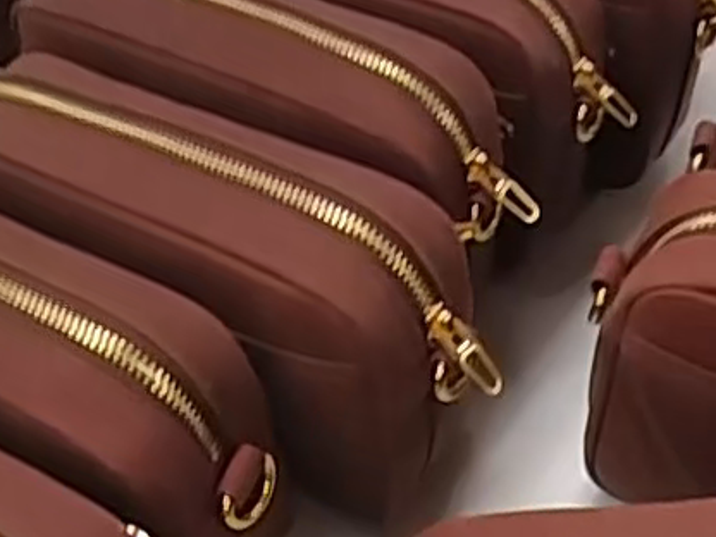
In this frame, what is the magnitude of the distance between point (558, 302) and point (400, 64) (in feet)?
0.50

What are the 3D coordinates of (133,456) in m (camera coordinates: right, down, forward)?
(-0.057, 0.048, 0.277)

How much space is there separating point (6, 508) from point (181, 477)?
0.05m

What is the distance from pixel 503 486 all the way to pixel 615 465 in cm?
5.6

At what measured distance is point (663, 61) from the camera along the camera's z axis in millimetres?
434

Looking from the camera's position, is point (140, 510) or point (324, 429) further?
point (324, 429)

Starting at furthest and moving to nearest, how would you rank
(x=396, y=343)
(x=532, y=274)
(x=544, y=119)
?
(x=532, y=274), (x=544, y=119), (x=396, y=343)

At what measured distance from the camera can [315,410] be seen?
13.14 inches

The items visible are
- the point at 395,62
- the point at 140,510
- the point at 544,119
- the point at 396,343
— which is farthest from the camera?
the point at 544,119

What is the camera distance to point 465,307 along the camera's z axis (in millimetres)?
324

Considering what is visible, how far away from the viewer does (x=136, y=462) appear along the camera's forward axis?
277 mm

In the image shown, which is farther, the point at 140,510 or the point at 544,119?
the point at 544,119

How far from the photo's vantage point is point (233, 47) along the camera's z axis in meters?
0.37

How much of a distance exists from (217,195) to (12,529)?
0.378 feet

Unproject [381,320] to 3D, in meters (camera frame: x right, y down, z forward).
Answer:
(0.007, 0.015, 0.307)

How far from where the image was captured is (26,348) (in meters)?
0.29

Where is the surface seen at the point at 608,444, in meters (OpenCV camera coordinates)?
(0.082, 0.058, 0.348)

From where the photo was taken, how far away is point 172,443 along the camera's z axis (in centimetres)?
28.4

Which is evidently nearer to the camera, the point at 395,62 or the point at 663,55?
the point at 395,62

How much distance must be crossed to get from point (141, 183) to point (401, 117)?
86mm

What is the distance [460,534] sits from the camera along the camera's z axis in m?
0.25

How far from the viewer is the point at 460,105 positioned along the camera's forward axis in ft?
1.20

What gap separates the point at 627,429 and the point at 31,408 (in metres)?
0.18
